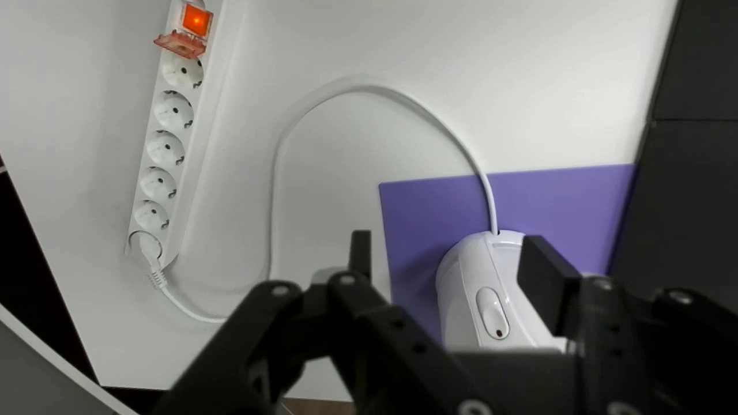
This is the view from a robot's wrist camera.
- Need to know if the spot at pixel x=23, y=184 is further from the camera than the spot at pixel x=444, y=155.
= Yes.
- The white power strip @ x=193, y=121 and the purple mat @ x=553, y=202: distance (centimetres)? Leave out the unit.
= 37.5
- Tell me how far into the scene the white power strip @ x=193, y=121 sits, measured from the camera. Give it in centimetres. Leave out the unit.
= 40.9
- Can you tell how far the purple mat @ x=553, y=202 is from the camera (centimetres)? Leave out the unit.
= 44.7
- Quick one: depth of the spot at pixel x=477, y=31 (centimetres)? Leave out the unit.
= 38.6
